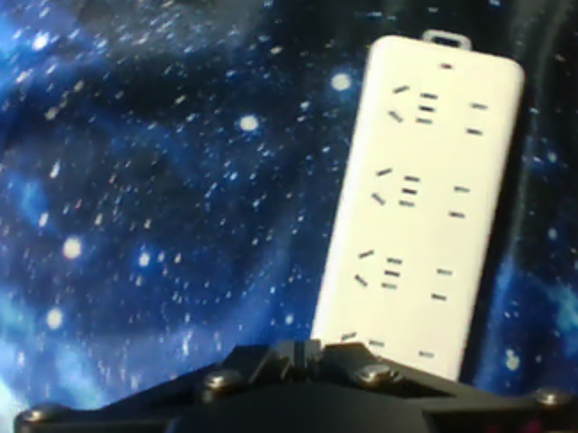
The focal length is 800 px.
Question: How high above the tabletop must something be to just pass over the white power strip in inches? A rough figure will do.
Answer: 1

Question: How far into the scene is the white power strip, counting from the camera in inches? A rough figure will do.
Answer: 15

